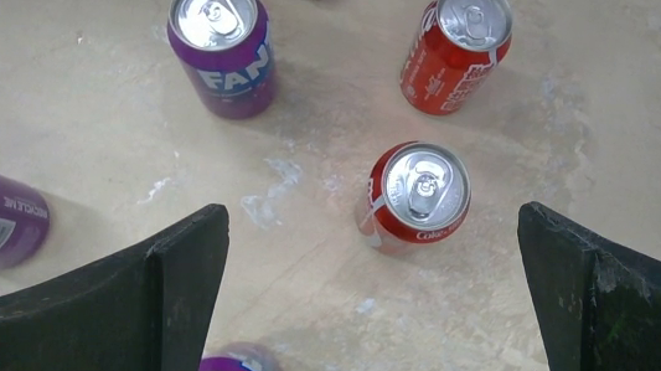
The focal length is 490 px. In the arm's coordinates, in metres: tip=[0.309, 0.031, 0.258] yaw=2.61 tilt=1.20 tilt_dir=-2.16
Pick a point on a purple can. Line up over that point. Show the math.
Purple can: at (217, 26)
Going straight down, the gripper lands at: (336, 274)
Gap right in the image ≈ -0.082 m
Gap up in the image ≈ 0.141 m
Image right, in the arm's axes = (cos(yaw), sin(yaw)) = (cos(2.61), sin(2.61)) = (-0.862, 0.507)
Image up, in the arm's axes = (-sin(yaw), cos(yaw)) = (-0.507, -0.862)
Move = gap right × image right + gap up × image up = -0.082 × (-0.862, 0.507) + 0.141 × (-0.507, -0.862) = (-0.001, -0.163) m
Goal = tip + move = (0.309, 0.031) + (-0.001, -0.163) = (0.308, -0.132) m
Distance to move = √((-0.001)² + (-0.163)²) = 0.163 m
Already lined up (within 0.02 m)? 0.163 ≥ 0.02, so no
